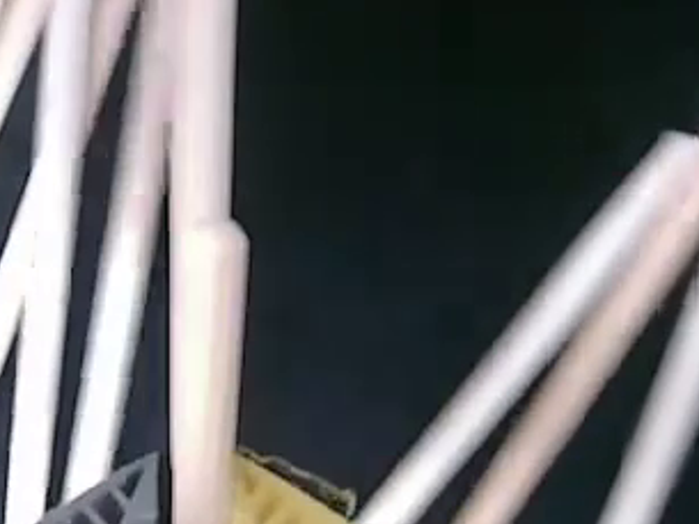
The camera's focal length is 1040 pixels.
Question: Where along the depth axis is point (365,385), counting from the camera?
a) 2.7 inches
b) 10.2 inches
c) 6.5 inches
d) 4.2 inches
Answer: c

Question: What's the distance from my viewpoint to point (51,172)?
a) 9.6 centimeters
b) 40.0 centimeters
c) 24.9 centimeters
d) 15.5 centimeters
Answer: d

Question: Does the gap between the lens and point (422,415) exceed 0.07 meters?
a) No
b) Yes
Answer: b

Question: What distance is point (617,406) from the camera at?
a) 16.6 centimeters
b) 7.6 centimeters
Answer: a

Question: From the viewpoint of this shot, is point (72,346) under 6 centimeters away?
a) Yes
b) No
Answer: b

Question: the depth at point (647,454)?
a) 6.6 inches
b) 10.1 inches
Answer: a

